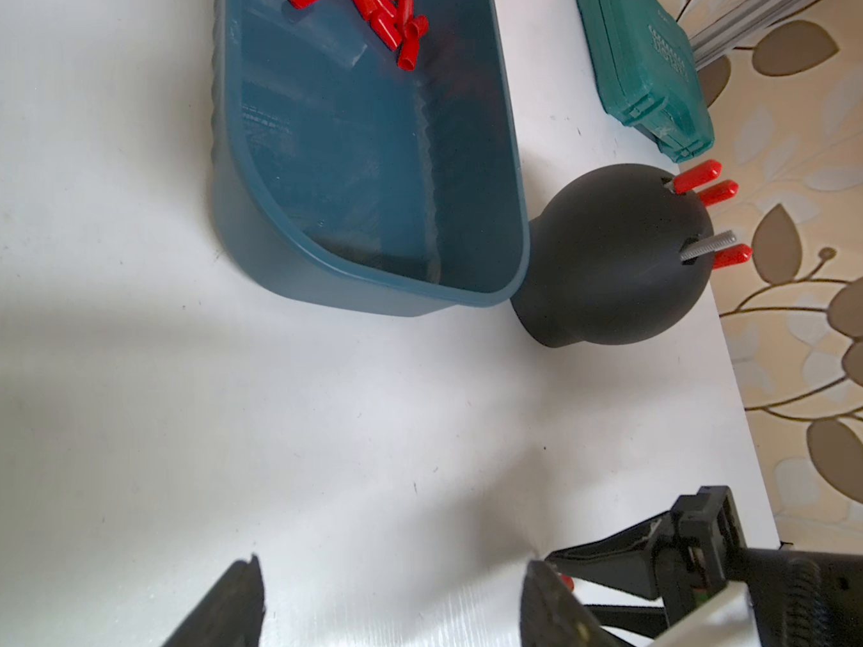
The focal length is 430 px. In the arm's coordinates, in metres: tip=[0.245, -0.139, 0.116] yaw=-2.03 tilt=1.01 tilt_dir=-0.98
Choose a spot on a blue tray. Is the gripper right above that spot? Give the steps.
Blue tray: pixel (370, 201)
Spot straight below the gripper: (231, 550)
Offset right in the picture: about 0.056 m
Offset up in the picture: about 0.178 m
Picture right, in the arm's axes = (cos(yaw), sin(yaw)) = (cos(-2.03), sin(-2.03)) = (-0.443, -0.896)
Picture up, in the arm's axes = (-sin(yaw), cos(yaw)) = (0.896, -0.443)
Move = offset right * picture right + offset up * picture up = 0.056 * (-0.443, -0.896) + 0.178 * (0.896, -0.443) = (0.135, -0.129) m
Goal = tip + move = (0.245, -0.139) + (0.135, -0.129) = (0.380, -0.268) m
Length of the move = sqrt(0.135^2 + (-0.129)^2) = 0.187 m
Lined up (within 0.02 m)? 0.187 >= 0.02, so no
